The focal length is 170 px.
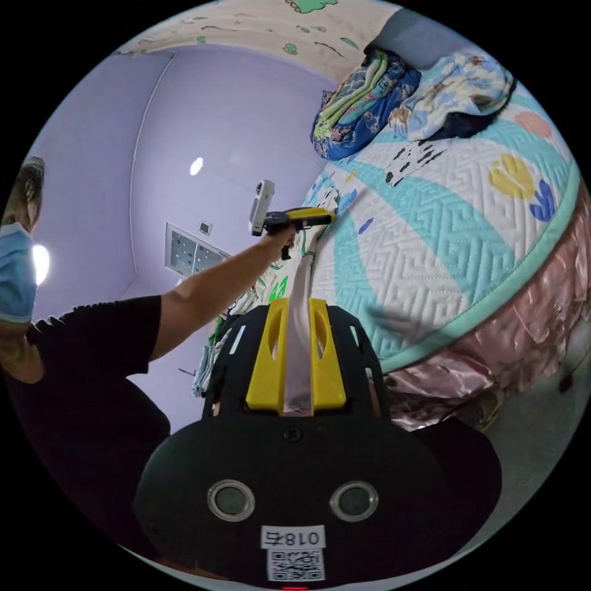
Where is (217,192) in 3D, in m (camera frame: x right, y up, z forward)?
(-0.787, 1.092, 1.463)

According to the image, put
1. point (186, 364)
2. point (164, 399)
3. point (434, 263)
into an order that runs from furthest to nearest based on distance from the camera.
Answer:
point (186, 364) > point (164, 399) > point (434, 263)

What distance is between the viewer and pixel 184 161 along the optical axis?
1191mm

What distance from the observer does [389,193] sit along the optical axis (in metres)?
0.242

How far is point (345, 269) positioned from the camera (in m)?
0.246

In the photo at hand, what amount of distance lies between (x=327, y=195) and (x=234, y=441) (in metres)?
0.797

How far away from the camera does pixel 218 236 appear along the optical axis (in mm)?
1841

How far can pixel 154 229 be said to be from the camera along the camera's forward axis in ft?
5.895

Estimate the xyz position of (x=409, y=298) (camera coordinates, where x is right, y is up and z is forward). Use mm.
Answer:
(109, 2, 144)

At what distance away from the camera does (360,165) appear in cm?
44.5

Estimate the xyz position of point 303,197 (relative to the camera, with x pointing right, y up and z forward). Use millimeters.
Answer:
(76, 945, 1437)

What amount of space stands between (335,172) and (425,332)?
36.35 inches

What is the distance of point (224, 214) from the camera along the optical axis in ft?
5.371

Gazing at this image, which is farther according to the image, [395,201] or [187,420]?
[187,420]

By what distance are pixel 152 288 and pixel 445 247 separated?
3.856 m

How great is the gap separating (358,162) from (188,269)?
258.0 centimetres

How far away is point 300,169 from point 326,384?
65.89 inches

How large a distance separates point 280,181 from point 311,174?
0.958 feet

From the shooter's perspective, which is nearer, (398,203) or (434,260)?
(434,260)

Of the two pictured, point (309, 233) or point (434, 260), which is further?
point (309, 233)

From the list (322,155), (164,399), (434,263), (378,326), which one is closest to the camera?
(434,263)

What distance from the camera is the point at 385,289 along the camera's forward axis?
16.7 cm

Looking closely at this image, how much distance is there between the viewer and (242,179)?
1.361 metres
